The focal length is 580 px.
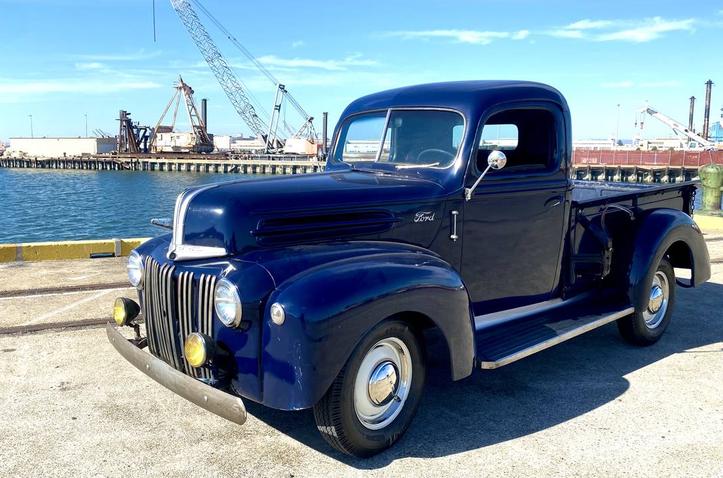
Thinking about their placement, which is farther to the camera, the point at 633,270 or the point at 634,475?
the point at 633,270

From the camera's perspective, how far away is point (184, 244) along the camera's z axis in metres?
3.41

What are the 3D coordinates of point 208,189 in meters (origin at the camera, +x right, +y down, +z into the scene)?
(-0.92, -0.30, 3.49)

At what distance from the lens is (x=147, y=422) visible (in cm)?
359

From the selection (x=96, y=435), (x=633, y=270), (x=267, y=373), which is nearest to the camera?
(x=267, y=373)

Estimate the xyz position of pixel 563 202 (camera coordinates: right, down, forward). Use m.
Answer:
(1.58, -0.29, 4.62)

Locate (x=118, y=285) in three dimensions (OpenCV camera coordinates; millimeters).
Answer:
(-2924, 561, 7001)

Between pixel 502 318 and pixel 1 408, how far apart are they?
344 centimetres

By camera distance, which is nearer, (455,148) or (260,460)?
(260,460)

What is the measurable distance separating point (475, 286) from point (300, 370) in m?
1.75

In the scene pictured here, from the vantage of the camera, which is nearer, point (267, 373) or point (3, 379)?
point (267, 373)

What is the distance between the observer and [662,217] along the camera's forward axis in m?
5.20

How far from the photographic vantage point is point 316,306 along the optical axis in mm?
2807

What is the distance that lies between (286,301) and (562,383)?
100 inches

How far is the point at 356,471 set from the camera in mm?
3114

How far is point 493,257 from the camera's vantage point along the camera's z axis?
420 centimetres

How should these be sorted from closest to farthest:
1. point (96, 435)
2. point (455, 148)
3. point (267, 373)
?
point (267, 373) < point (96, 435) < point (455, 148)

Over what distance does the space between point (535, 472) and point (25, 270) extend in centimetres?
724

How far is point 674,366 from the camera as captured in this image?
479cm

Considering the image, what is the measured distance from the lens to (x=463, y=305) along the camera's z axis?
3.52m

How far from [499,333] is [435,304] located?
3.21ft

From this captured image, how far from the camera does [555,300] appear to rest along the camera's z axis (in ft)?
15.8

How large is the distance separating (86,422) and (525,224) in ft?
10.7
